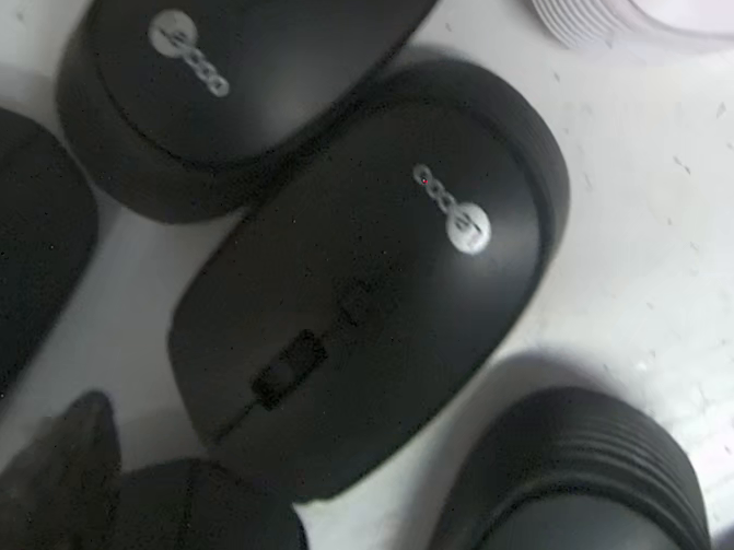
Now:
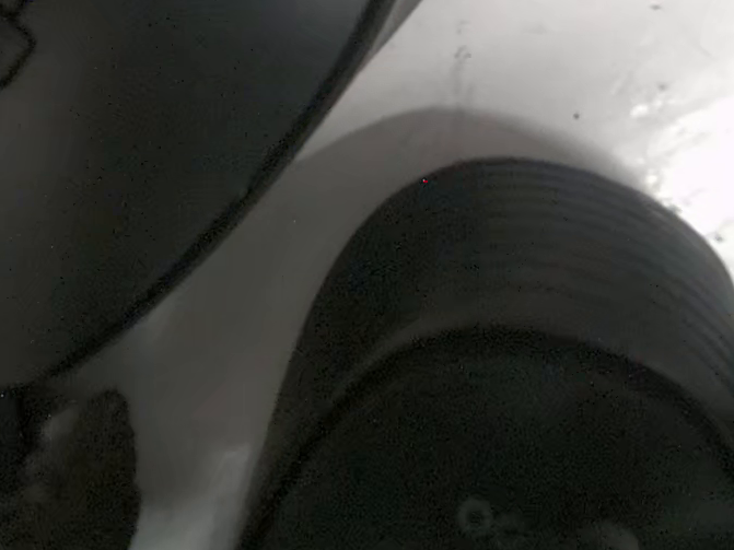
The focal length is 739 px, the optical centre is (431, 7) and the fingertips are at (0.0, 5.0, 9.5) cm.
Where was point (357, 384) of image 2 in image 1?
[507, 508]
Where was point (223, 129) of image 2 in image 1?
[450, 356]
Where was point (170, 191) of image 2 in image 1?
[419, 389]
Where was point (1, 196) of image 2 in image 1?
[337, 383]
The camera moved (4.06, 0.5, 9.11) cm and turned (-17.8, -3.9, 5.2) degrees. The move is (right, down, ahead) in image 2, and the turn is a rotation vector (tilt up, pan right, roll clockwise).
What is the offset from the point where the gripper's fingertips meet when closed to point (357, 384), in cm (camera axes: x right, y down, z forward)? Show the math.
Same point in image 1: (507, 508)
Lens distortion: small
With the camera's turn undone = (507, 508) rotated by (17.8, 3.9, -5.2) degrees = (574, 218)
Disparity in x = 574 − 357 = 217 px
Pixels from centre = 574 − 431 = 143 px
Depth = (focal length × move right − pixels from centre × move ahead) / disparity = (739 × 4.06 − 143 × 9.11) / 217 = (3000.34 − 1302.73) / 217 = 1697.61 / 217 = 7.8 cm
Right of the camera ≈ -0.8 cm
Down from the camera ≈ 3.7 cm
Offset = (right, down, depth) − fingertips = (-0.8, 3.7, 7.8) − (0.0, 5.0, 9.5) = (-0.8, -1.3, -1.7) cm
If I closed now, would that point be between the fingertips? no
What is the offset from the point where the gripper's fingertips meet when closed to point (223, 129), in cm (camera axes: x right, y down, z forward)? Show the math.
Same point in image 1: (450, 356)
Lens distortion: small
With the camera's turn undone = (450, 356) rotated by (17.8, 3.9, -5.2) degrees = (516, 100)
Disparity in x = 516 − 223 = 293 px
Pixels from centre = 516 − 431 = 85 px
Depth = (focal length × move right − pixels from centre × move ahead) / disparity = (739 × 4.06 − 85 × 9.11) / 293 = (3000.34 − 774.35) / 293 = 2225.99 / 293 = 7.6 cm
Right of the camera = (x − centre x) × depth / focal length = (223 − 431) × 7.6 / 739 = -2.1 cm
Down from the camera = (y − centre y) × depth / focal length = (129 − 7) × 7.6 / 739 = 1.3 cm
Offset = (right, down, depth) − fingertips = (-2.1, 1.3, 7.6) − (0.0, 5.0, 9.5) = (-2.1, -3.7, -1.9) cm
If I closed now, would that point be between the fingertips? no
